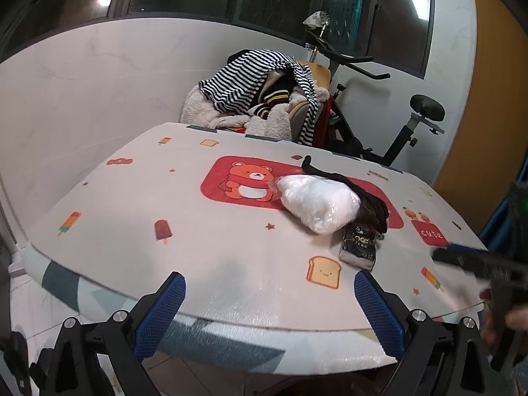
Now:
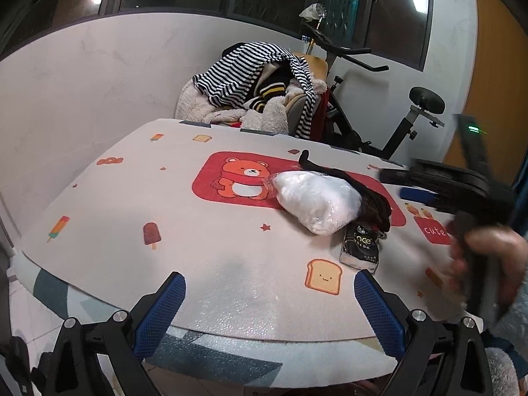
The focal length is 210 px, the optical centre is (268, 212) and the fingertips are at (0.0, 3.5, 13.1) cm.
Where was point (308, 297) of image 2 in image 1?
[309, 290]
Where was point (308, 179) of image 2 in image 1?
[310, 182]
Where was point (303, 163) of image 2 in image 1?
[305, 167]
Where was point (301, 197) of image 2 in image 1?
[303, 199]
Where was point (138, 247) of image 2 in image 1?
[147, 243]
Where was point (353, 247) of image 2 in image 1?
[351, 246]
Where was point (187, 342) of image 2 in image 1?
[196, 329]
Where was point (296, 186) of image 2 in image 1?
[299, 188]
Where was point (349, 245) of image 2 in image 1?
[347, 244]
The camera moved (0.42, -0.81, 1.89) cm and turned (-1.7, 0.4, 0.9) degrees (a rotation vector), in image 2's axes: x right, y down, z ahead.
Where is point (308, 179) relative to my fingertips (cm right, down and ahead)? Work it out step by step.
In image 1: (310, 182)
Lens distortion: small
Without the rotation = (310, 182) rotated by (1.7, -0.4, -0.9) degrees = (308, 175)
Shift in y = 175 - 179 = -4 px, too small to triangulate
Depth ~ 26.4 cm
Right of the camera ~ 5.2 cm
Down from the camera ~ -4.2 cm
Offset = (right, down, depth) - fingertips = (5.2, -4.2, 26.4) - (0.0, 3.5, 13.1) = (5.2, -7.7, 13.3) cm
Is that point where the fingertips would close? no
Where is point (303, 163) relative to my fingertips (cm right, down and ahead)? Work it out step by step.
In image 1: (305, 167)
Lens distortion: small
Without the rotation = (305, 167) rotated by (1.7, -0.4, -0.9) degrees = (303, 160)
Shift in y = 160 - 163 = -3 px, too small to triangulate
Depth ~ 30.8 cm
Right of the camera ~ 5.3 cm
Down from the camera ~ -7.4 cm
Offset = (right, down, depth) - fingertips = (5.3, -7.4, 30.8) - (0.0, 3.5, 13.1) = (5.3, -10.9, 17.7) cm
Is that point where the fingertips would close? no
